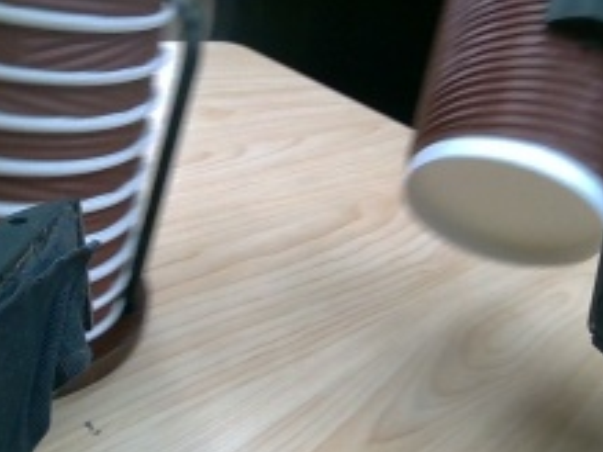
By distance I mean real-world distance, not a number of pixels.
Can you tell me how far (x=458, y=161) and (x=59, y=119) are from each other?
0.11m

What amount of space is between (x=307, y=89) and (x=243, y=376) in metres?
0.43

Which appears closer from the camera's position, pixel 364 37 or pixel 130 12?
pixel 130 12

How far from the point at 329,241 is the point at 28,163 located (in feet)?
0.69

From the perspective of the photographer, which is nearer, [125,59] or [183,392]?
[125,59]

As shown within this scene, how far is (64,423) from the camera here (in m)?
0.20

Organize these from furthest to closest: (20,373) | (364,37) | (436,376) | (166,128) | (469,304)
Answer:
(364,37)
(469,304)
(436,376)
(166,128)
(20,373)

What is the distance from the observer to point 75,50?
0.15 m

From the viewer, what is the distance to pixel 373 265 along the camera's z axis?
337mm

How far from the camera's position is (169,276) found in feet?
0.92

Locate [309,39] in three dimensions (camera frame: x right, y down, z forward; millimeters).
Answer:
(21, -499, 1603)

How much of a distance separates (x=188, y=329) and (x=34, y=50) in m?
0.14

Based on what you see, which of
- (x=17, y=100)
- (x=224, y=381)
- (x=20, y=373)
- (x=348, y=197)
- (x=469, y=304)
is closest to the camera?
(x=20, y=373)

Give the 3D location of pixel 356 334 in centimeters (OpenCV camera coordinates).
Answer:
(2.5, 5.0, 27.7)

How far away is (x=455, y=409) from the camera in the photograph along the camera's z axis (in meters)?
0.25

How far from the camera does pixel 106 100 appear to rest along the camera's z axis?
0.17 meters

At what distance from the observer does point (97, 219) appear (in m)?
0.19

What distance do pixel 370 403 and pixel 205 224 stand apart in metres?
0.14

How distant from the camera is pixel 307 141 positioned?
48.5cm

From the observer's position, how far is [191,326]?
0.25 m

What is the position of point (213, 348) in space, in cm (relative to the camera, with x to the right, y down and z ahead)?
(-3.6, 5.0, 24.5)

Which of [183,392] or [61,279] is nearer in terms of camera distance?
[61,279]

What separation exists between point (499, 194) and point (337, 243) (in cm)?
18.2
